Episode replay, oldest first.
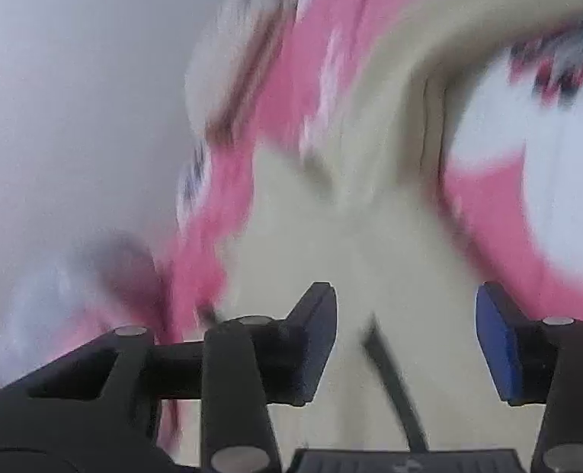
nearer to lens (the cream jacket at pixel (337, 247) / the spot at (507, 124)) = spot at (507, 124)
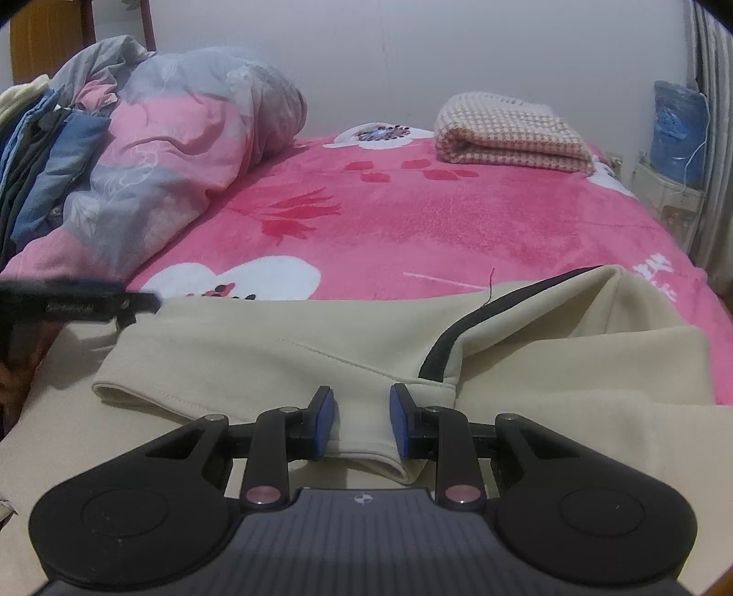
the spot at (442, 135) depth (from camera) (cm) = 43.2
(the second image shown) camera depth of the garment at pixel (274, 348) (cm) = 14.9
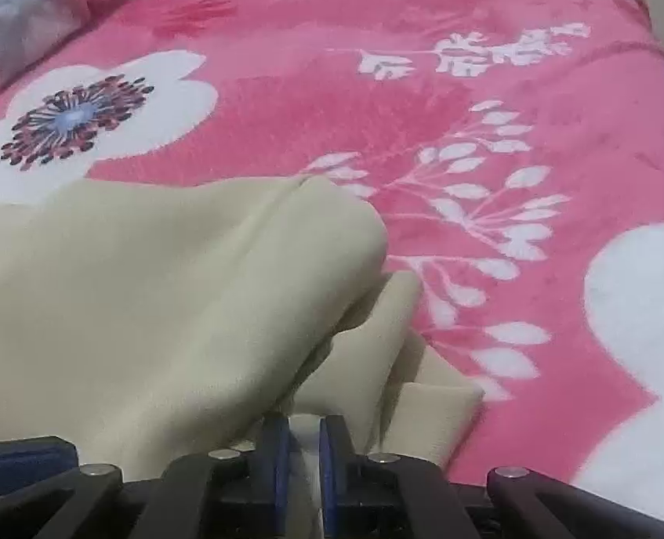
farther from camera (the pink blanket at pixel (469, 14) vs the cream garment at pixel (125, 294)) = pink blanket
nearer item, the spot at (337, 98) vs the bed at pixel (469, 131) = bed at pixel (469, 131)
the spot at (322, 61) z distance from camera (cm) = 40.2
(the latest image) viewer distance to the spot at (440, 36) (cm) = 40.8
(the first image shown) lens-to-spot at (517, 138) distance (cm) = 24.7
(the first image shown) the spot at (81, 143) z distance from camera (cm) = 172.2
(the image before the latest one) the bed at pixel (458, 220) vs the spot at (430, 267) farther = bed at pixel (458, 220)
